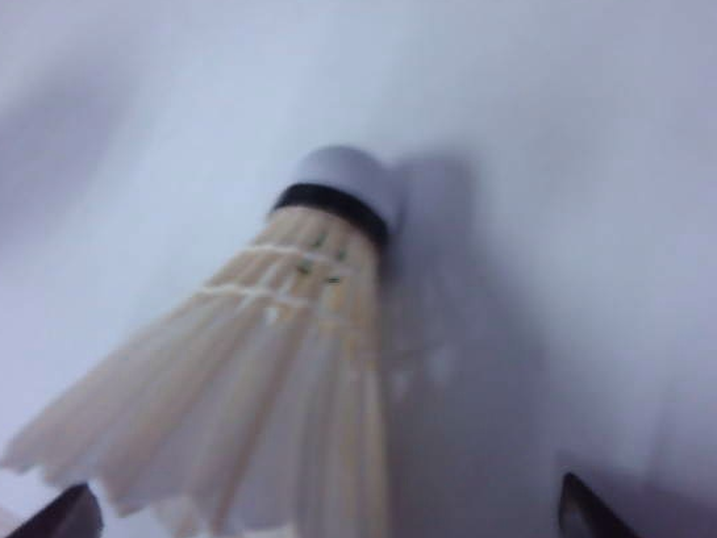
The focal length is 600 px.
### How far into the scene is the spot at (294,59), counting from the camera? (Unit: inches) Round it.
7 in

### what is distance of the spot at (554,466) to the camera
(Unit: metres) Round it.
0.11 m

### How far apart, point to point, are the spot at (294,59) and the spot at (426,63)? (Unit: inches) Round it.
2 in

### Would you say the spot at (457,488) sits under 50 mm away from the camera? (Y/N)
N

